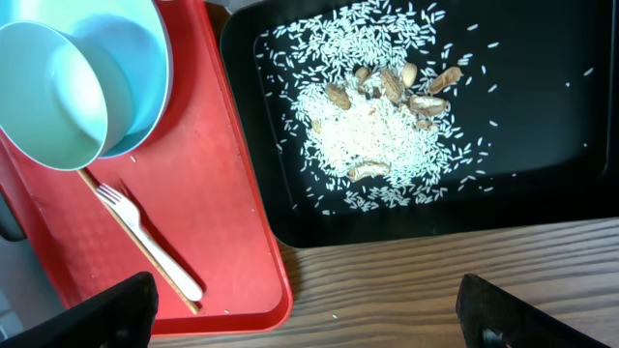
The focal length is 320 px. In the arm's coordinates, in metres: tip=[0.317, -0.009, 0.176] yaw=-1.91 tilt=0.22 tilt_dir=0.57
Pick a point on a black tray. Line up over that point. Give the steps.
Black tray: at (553, 33)
Spot straight below the gripper: (345, 154)
Gap right in the image ≈ 0.139 m
Gap up in the image ≈ 0.093 m
Image right, in the arm's axes = (cos(yaw), sin(yaw)) = (cos(-1.91), sin(-1.91)) = (-0.333, -0.943)
Image up, in the arm's axes = (-sin(yaw), cos(yaw)) = (0.943, -0.333)
Move = gap right × image right + gap up × image up = 0.139 × (-0.333, -0.943) + 0.093 × (0.943, -0.333) = (0.041, -0.162) m
Target = tip + move = (0.317, -0.009) + (0.041, -0.162) = (0.358, -0.171) m
Distance to move = √(0.041² + (-0.162)²) = 0.167 m
Lined up already (within 0.02 m)? 0.167 ≥ 0.02, so no
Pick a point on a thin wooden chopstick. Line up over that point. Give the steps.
Thin wooden chopstick: at (117, 217)
Spot straight below the gripper: (345, 154)
Gap right in the image ≈ -0.238 m
Gap up in the image ≈ -0.083 m
Image right, in the arm's axes = (cos(yaw), sin(yaw)) = (cos(-1.91), sin(-1.91)) = (-0.333, -0.943)
Image up, in the arm's axes = (-sin(yaw), cos(yaw)) = (0.943, -0.333)
Move = gap right × image right + gap up × image up = -0.238 × (-0.333, -0.943) + (-0.083) × (0.943, -0.333) = (0.001, 0.252) m
Target = tip + move = (0.317, -0.009) + (0.001, 0.252) = (0.318, 0.243) m
Distance to move = √(0.001² + 0.252²) = 0.252 m
Lined up already (within 0.02 m)? 0.252 ≥ 0.02, so no
